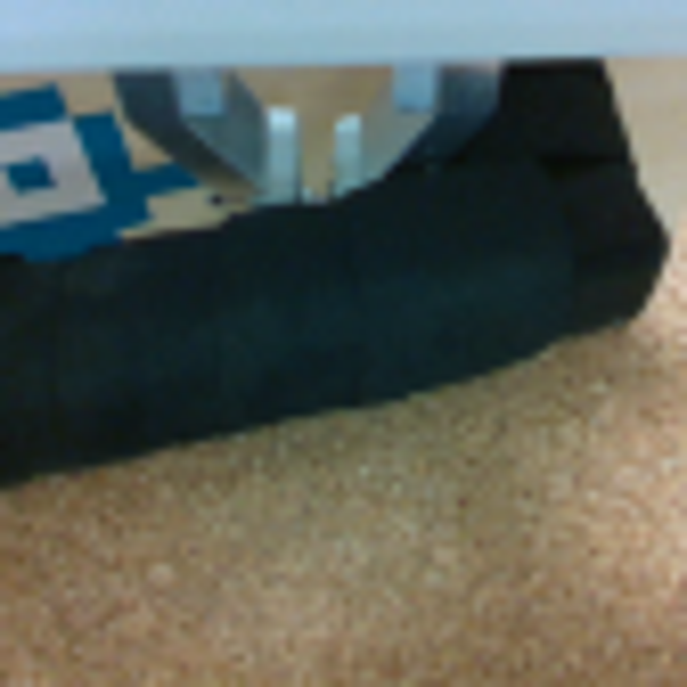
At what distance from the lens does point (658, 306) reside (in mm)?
302
